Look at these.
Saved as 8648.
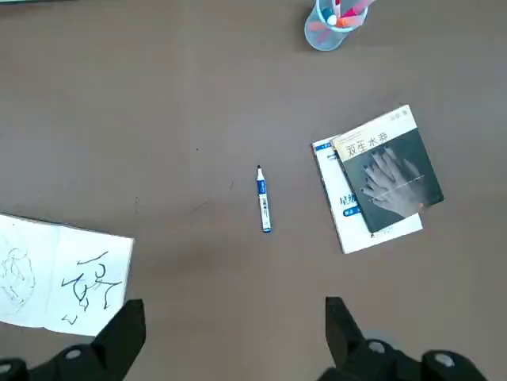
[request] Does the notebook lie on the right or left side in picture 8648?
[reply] Left.
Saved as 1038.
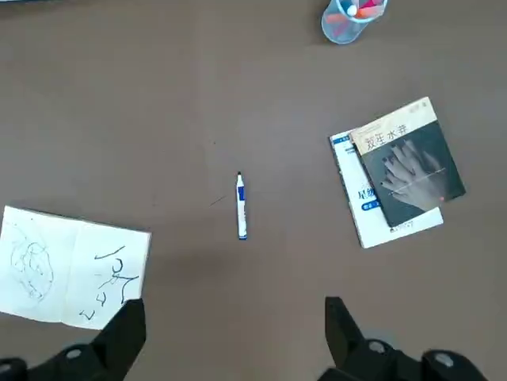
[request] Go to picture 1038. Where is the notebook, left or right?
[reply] Left.
